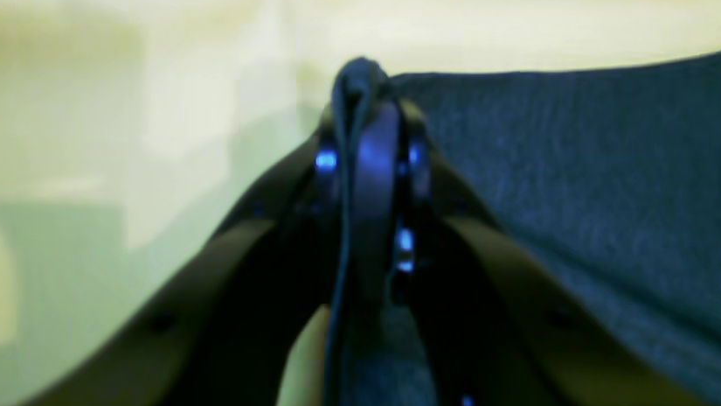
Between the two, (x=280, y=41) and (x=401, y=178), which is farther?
(x=280, y=41)

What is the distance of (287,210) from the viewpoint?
9.1cm

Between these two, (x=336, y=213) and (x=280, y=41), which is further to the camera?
(x=280, y=41)

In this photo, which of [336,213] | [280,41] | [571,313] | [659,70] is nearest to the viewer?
[571,313]

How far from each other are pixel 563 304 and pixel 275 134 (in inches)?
3.52

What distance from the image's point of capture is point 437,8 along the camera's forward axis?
0.158m

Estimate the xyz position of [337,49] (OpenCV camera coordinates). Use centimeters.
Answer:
(-0.7, -4.7, 14.3)

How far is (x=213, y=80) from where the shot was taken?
0.129 m

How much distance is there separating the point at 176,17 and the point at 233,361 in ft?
0.321

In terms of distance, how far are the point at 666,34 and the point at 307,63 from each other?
0.159m

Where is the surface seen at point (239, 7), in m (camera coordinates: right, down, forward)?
(-0.035, -0.056, 0.133)

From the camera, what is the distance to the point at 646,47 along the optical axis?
191mm

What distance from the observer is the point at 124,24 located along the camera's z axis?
12.2 centimetres

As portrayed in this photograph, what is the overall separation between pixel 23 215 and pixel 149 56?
4.9cm

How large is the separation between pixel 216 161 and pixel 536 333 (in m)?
0.093

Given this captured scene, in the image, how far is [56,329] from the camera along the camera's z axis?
0.111 metres

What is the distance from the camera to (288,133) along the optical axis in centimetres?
13.4

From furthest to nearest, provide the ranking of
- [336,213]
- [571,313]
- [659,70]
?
[659,70] > [336,213] > [571,313]

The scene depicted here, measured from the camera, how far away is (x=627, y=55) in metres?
0.187

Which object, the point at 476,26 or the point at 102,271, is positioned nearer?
the point at 102,271

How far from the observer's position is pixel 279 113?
0.134 m

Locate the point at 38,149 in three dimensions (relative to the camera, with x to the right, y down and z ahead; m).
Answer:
(-0.077, -0.013, 0.113)

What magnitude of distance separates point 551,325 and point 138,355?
5.3 centimetres
